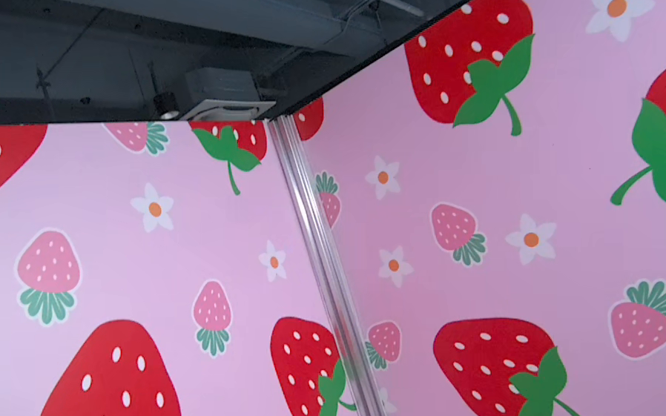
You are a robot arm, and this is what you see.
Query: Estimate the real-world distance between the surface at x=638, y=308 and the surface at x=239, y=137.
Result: roughly 0.590 m
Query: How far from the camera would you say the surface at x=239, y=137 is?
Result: Somewhere near 0.794 m.
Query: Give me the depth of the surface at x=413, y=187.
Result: Roughly 0.756 m.
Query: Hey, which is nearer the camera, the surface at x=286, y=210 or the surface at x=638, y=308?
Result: The surface at x=638, y=308 is nearer the lens.
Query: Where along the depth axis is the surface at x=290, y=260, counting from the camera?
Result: Estimated at 0.810 m.
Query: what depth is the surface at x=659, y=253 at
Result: It's 0.602 m away.
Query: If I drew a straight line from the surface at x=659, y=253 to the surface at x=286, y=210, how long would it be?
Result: approx 0.517 m
